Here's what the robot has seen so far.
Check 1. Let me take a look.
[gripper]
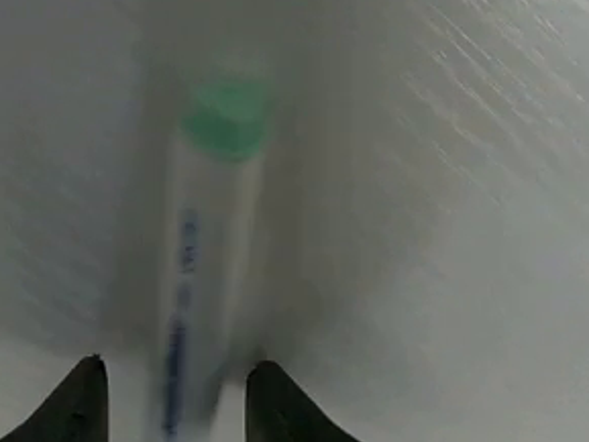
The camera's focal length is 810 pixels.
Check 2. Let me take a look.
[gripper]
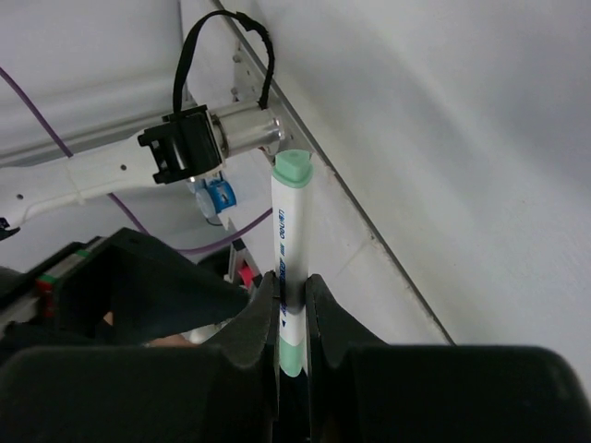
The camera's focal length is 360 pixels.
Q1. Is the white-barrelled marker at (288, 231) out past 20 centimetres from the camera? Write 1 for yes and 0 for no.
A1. 0

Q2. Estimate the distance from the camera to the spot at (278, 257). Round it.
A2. around 13 centimetres

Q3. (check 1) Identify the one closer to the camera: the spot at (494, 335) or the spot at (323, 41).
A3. the spot at (323, 41)

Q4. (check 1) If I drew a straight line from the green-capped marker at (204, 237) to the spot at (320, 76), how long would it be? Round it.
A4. around 3 centimetres

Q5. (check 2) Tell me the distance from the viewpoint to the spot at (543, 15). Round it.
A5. around 19 centimetres

